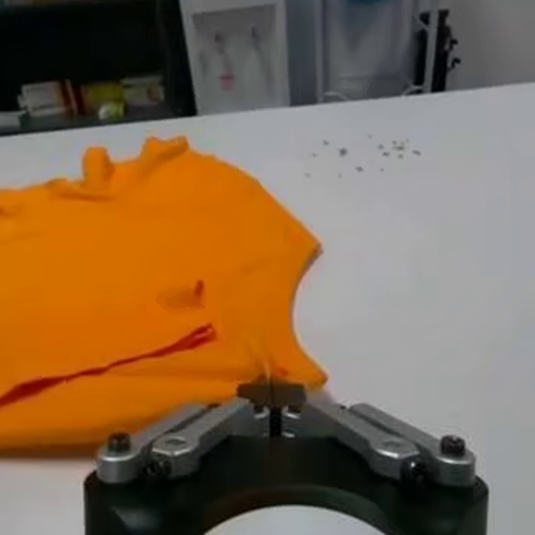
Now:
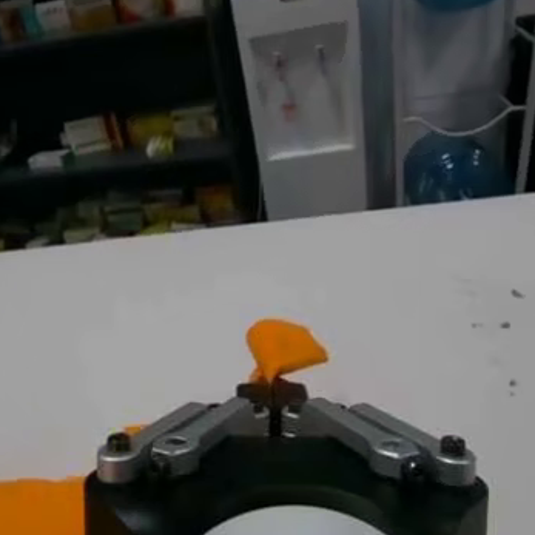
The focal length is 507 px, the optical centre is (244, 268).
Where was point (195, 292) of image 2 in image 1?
[132, 151]
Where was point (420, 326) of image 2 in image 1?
[266, 158]
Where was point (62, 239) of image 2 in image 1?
hidden
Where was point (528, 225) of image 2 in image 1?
[346, 116]
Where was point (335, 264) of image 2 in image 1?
[224, 136]
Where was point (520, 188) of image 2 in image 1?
hidden
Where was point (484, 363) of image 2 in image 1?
[295, 170]
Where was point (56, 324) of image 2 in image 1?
[38, 169]
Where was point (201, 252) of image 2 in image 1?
[138, 134]
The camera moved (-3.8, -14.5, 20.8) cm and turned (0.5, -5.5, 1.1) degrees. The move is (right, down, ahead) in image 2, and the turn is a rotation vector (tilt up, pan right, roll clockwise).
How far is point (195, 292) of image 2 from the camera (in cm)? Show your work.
Same point in image 1: (132, 151)
Lens distortion: small
Without the rotation = (132, 151) rotated by (-0.5, 5.5, -1.1) degrees = (180, 159)
Disparity in y = 159 - 292 = -133 px
Pixels from centre = 159 - 268 = -109 px
Depth = (focal length * move down - pixels from centre * move ahead) / disparity = (507 * (-14.5) - (-109) * 20.8) / (-133) = (-7351.5 - (-2267.2)) / (-133) = -5084.3 / (-133) = 38.2 cm
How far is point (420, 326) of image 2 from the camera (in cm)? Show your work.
Same point in image 1: (266, 158)
Lens distortion: small
Without the rotation = (266, 158) rotated by (-0.5, 5.5, -1.1) degrees = (313, 161)
Disparity in y = 161 - 326 = -165 px
Pixels from centre = 161 - 268 = -107 px
Depth = (focal length * move down - pixels from centre * move ahead) / disparity = (507 * (-14.5) - (-107) * 20.8) / (-165) = (-7351.5 - (-2225.6)) / (-165) = -5125.9 / (-165) = 31.1 cm
